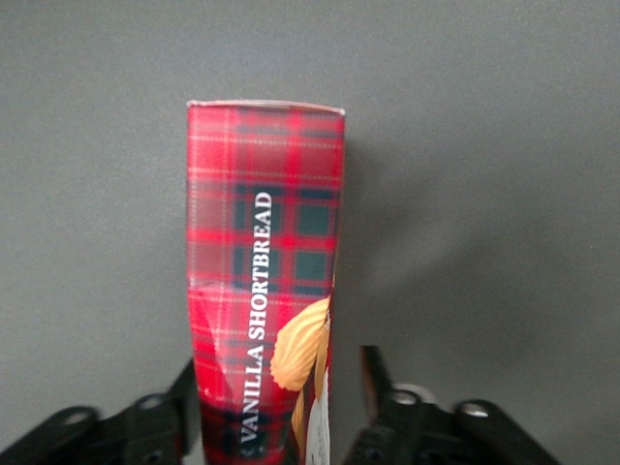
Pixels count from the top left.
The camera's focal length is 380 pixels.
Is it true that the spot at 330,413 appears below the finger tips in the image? Yes.
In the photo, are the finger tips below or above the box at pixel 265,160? Below.
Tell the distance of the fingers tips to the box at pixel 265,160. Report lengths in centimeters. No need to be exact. 10 centimeters.
